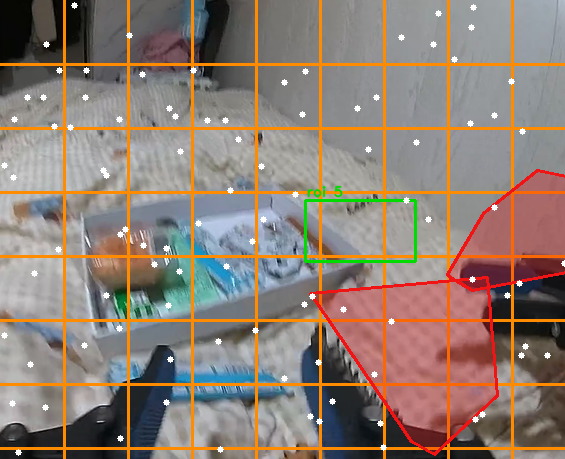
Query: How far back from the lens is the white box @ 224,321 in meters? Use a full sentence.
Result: In camera coordinates, the white box @ 224,321 has a depth of 0.243 m.
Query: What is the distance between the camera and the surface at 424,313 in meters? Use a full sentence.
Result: By my estimate, the surface at 424,313 is 0.256 m from the camera.
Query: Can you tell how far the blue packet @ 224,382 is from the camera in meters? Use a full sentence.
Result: From where the picture was taken, the blue packet @ 224,382 is about 0.202 m away.
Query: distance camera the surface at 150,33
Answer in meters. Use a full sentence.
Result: The distance from the camera to the surface at 150,33 is 1.659 m.
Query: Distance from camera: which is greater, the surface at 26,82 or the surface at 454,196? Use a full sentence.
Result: Of the surface at 26,82 and the surface at 454,196, the more remote from the camera is the surface at 26,82.
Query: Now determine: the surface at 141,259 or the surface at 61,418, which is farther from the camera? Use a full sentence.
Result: Of the two, the surface at 141,259 and the surface at 61,418, the farther is the surface at 141,259.
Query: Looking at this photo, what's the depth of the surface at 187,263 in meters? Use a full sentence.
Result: Along the camera's viewing axis, the surface at 187,263 is 0.293 m out.
